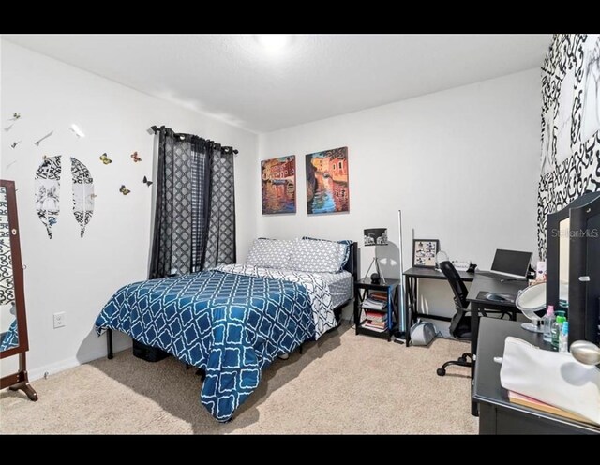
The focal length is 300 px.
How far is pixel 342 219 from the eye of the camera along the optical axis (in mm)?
3674

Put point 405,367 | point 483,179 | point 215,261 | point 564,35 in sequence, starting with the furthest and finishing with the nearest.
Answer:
point 215,261 > point 483,179 > point 405,367 > point 564,35

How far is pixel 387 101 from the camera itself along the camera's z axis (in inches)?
128

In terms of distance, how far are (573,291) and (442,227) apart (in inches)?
90.2

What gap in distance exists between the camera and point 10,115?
2.16 metres

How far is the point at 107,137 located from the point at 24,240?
3.55 ft

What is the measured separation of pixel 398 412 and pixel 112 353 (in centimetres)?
246

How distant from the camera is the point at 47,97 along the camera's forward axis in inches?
92.3

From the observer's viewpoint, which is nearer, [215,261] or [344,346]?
[344,346]

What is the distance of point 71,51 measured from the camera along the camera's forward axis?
89.7 inches

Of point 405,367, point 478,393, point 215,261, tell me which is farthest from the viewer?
point 215,261

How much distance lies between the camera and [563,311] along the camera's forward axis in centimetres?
117

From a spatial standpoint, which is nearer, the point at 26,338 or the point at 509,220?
the point at 26,338

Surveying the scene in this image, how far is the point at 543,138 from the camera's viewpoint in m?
2.50

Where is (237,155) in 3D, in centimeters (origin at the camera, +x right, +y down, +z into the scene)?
(-83, -103, 398)

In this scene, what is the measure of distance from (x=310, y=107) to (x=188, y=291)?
93.4 inches

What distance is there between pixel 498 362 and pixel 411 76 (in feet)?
8.40

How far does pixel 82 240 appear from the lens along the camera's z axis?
2561 mm

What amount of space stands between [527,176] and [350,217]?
174cm

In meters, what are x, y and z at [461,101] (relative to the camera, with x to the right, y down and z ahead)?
(1.59, -1.29, 2.93)

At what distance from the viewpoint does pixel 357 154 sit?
139 inches

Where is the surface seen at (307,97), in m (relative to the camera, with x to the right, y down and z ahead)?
(0.08, -1.41, 3.11)

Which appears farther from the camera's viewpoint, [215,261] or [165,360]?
[215,261]
